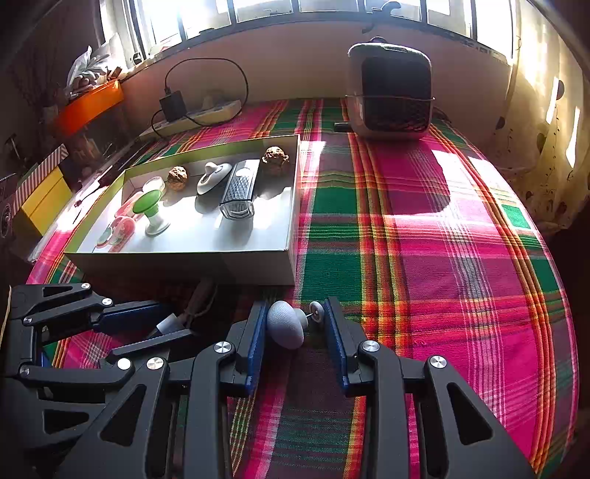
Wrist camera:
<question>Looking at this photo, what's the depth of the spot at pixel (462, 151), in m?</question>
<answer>Around 0.243 m.</answer>
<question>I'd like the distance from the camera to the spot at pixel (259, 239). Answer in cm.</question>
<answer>Around 16.9 cm.</answer>
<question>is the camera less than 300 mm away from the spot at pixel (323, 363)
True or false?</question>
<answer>True.</answer>
